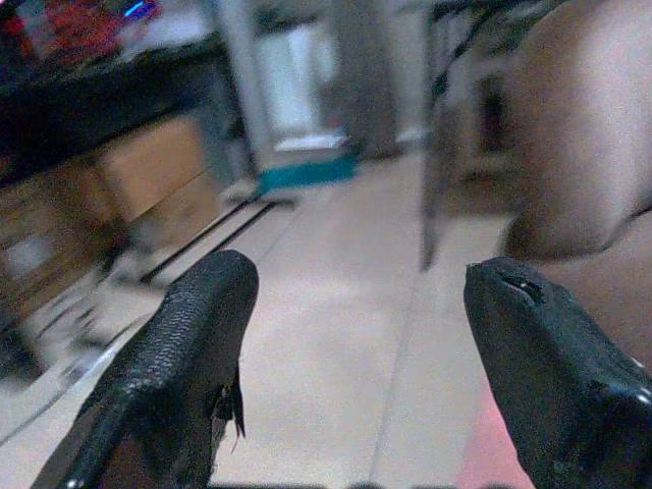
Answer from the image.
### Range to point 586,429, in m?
Roughly 0.061 m from the viewpoint.

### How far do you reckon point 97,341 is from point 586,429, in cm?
Roughly 124.3 cm.

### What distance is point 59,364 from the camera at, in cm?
Maybe 109.8 cm.

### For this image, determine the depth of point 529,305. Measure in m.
Estimated at 0.074 m.

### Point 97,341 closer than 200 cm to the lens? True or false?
True.

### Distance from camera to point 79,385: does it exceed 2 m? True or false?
False.

